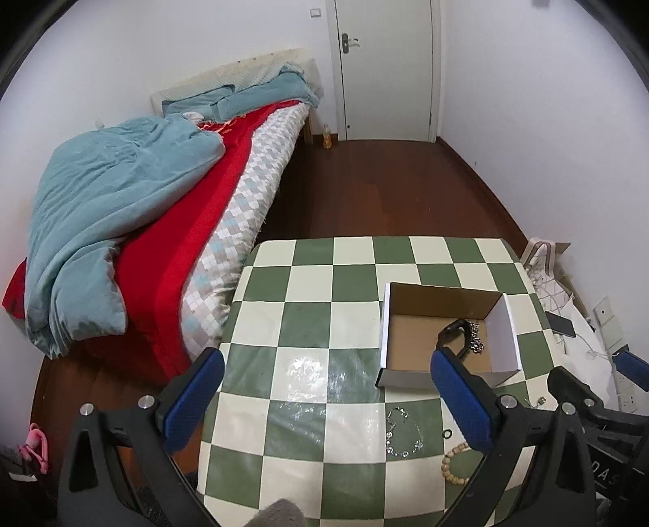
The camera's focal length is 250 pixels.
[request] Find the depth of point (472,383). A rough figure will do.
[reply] 0.07 m.
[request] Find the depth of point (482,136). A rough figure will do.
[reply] 1.23 m.
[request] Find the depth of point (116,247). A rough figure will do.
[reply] 0.44 m.
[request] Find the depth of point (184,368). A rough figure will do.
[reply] 0.42 m.
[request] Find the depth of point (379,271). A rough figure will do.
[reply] 0.43 m.
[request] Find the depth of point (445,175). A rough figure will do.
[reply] 1.57 m.
